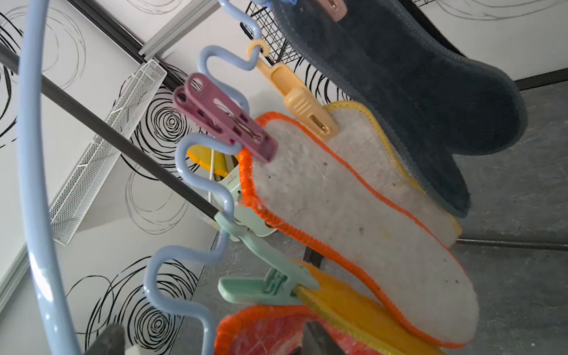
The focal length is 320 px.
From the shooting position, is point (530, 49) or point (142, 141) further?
point (142, 141)

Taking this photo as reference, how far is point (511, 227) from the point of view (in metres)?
0.487

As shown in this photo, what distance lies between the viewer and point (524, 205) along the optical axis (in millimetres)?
491

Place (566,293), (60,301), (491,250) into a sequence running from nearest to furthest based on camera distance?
(60,301), (566,293), (491,250)

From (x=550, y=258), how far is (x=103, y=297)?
0.786 m

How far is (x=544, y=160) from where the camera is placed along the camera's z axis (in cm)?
50.4

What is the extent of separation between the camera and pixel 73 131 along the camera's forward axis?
2.161 ft

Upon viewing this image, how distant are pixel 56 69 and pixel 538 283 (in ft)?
2.956

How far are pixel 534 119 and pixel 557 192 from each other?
0.369 ft

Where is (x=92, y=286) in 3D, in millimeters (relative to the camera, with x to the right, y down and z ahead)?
(-449, 239, 680)

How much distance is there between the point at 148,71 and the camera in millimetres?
725

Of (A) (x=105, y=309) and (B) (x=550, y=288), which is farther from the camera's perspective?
(A) (x=105, y=309)

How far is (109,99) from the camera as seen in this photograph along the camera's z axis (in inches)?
28.57

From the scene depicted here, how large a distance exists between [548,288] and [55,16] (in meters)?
0.972

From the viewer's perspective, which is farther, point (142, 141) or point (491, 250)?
point (142, 141)

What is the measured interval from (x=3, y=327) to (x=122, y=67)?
0.609 meters

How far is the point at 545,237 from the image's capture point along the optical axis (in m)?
0.461

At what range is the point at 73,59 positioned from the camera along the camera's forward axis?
2.170 feet

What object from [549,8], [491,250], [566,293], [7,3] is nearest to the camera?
[566,293]

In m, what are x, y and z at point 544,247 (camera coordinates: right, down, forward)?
(0.293, 0.072, 0.454)

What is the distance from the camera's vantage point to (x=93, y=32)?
69.9 centimetres

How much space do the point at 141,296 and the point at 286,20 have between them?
0.784 m

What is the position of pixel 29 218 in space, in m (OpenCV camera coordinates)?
(-0.067, 0.010, 0.072)
